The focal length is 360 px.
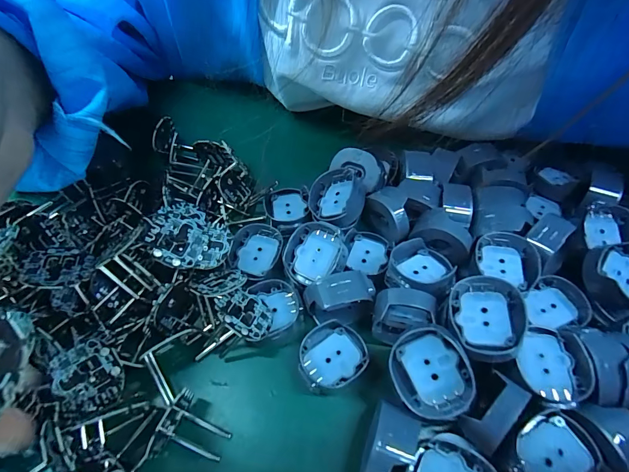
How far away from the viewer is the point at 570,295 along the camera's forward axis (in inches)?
6.13

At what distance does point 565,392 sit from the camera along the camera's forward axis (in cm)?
12.4

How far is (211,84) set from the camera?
0.260 m

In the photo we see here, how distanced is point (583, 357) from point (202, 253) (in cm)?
15.1

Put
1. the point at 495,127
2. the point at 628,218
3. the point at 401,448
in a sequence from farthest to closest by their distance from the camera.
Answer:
the point at 495,127, the point at 628,218, the point at 401,448

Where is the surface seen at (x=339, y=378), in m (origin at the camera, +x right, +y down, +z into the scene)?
(0.010, 0.056, 0.141)

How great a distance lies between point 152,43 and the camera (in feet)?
0.779

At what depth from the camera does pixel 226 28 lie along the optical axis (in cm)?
20.6

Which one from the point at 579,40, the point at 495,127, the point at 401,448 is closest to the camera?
the point at 401,448

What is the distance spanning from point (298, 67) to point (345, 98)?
3.0 centimetres

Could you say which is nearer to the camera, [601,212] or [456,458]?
[456,458]

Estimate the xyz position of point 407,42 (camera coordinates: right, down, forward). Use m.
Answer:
(0.045, -0.095, 0.175)

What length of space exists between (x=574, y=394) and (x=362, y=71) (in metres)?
0.171

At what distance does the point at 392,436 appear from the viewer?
0.372ft

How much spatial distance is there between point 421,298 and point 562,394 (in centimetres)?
5.5

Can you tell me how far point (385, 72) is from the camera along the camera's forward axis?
7.45 inches

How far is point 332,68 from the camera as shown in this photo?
0.189 meters

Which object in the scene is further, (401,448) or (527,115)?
(527,115)

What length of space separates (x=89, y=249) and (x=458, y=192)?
0.167 m

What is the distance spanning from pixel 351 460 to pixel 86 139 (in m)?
0.165

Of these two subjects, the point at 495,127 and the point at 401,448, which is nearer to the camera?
the point at 401,448

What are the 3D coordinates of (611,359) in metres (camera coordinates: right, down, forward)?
(0.104, 0.043, 0.125)

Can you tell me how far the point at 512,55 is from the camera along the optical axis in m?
0.152
